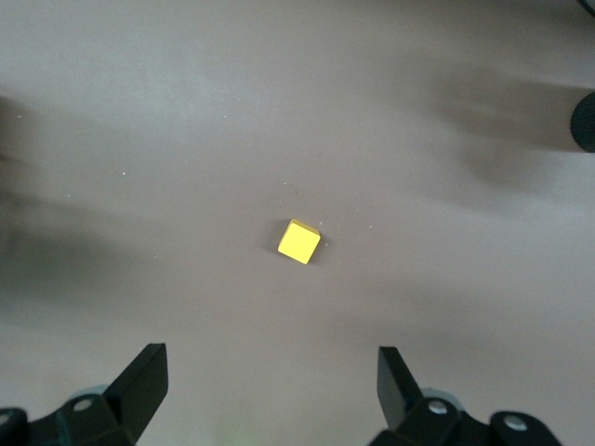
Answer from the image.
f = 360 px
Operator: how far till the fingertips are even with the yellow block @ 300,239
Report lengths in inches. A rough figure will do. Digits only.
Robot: 15
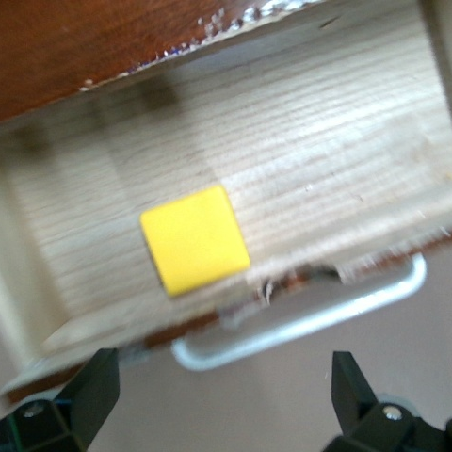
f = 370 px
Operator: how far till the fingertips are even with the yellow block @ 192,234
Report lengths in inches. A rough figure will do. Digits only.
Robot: 2
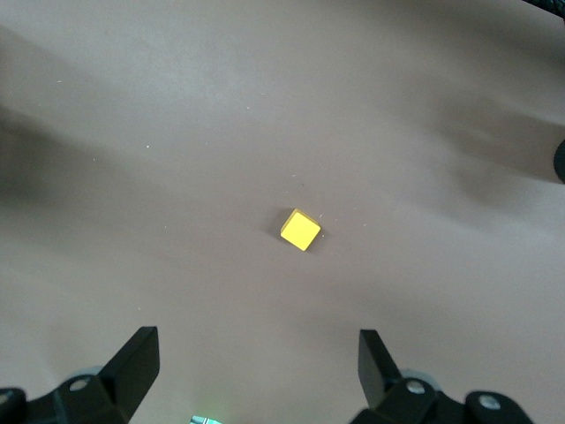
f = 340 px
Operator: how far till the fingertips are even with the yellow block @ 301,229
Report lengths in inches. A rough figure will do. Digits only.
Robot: 16
